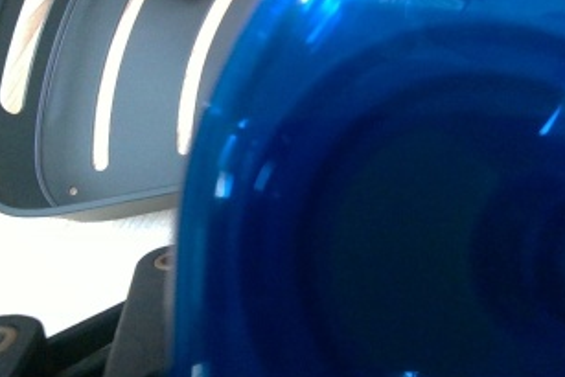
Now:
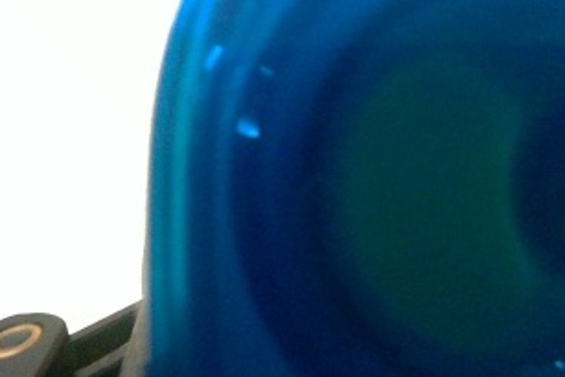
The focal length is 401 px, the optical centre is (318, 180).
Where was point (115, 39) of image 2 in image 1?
out of view
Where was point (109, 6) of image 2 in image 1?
out of view
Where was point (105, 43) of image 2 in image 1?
out of view
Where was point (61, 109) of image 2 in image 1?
out of view
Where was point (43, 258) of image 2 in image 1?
out of view
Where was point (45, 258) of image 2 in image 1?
out of view
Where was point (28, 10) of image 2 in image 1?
out of view
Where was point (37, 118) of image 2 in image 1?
out of view
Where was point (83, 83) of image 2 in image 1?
out of view
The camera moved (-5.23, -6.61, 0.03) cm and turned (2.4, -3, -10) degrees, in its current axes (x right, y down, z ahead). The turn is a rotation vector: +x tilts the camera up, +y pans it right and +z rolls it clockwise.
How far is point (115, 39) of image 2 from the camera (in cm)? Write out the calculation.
Match in image 1: out of view, so can't triangulate
Depth ≈ 21.9 cm
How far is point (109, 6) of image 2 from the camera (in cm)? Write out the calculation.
Match in image 1: out of view, so can't triangulate
Depth ≈ 22.3 cm
